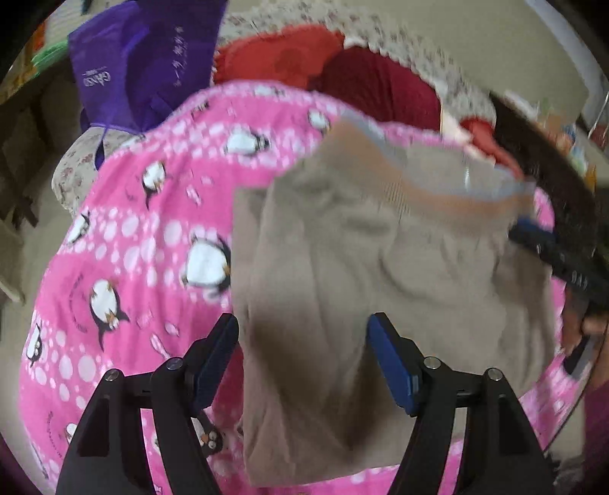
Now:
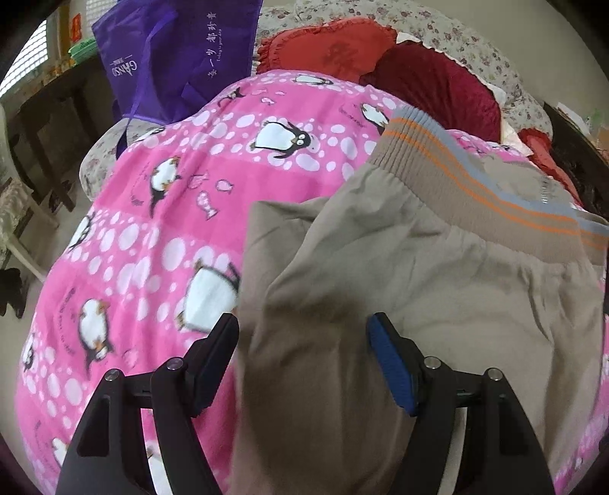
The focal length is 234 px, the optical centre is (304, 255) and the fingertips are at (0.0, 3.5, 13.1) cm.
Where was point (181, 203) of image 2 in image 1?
[174, 195]
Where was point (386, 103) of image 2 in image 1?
[329, 110]
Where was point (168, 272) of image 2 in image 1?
[170, 246]
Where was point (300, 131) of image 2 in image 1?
[261, 137]
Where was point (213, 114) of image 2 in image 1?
[189, 123]
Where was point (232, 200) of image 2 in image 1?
[214, 190]
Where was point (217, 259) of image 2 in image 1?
[208, 233]
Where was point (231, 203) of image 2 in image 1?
[213, 193]
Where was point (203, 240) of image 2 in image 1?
[195, 221]
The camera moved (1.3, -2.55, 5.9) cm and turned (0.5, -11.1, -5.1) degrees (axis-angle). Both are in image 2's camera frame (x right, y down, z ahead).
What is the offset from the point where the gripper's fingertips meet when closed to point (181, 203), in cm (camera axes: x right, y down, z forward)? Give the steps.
Match in image 1: (174, 195)
Lens distortion: too large to triangulate
Depth: about 15.8 cm
Right of the camera: about -9.4 cm
Down from the camera: about -3.9 cm
From the fingertips = (right, down, depth) - fingertips = (-9.4, -3.9, 15.8) - (0.0, 3.5, 13.1) = (-9.4, -7.4, 2.7) cm
Would closing now pinch that exact spot? no
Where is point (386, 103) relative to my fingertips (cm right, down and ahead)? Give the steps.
Match in image 1: (329, 110)
Lens distortion: too large to triangulate
Depth: about 22.1 cm
Right of the camera: about 9.7 cm
Down from the camera: about -17.9 cm
From the fingertips = (right, down, depth) - fingertips = (9.7, -17.9, 22.1) - (0.0, 3.5, 13.1) = (9.7, -21.4, 9.0) cm
Would closing now pinch that exact spot? no
